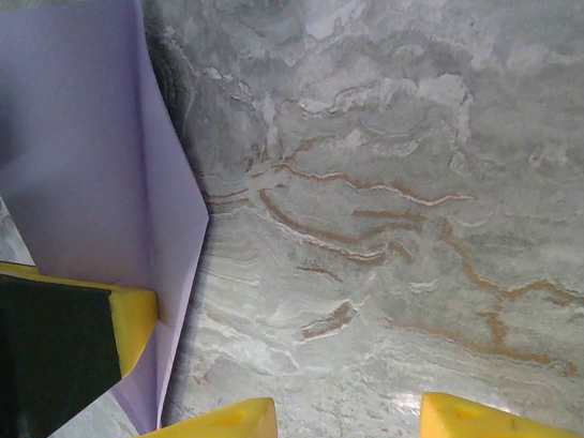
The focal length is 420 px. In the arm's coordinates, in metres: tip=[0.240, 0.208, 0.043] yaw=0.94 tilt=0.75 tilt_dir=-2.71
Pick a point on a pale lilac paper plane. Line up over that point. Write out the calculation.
Pale lilac paper plane: pixel (99, 187)
Spot straight below the gripper: (413, 375)
Gap right in the image ≈ -0.134 m
Gap up in the image ≈ 0.058 m
Image right, in the arm's axes = (cos(yaw), sin(yaw)) = (cos(0.94), sin(0.94)) = (0.590, 0.808)
Image up, in the arm's axes = (-sin(yaw), cos(yaw)) = (-0.808, 0.590)
Move = gap right × image right + gap up × image up = -0.134 × (0.590, 0.808) + 0.058 × (-0.808, 0.590) = (-0.126, -0.074) m
Target = tip + move = (0.240, 0.208) + (-0.126, -0.074) = (0.114, 0.134) m
Length of the move = √((-0.126)² + (-0.074)²) = 0.146 m
Already lined up (within 0.02 m)? 0.146 ≥ 0.02, so no
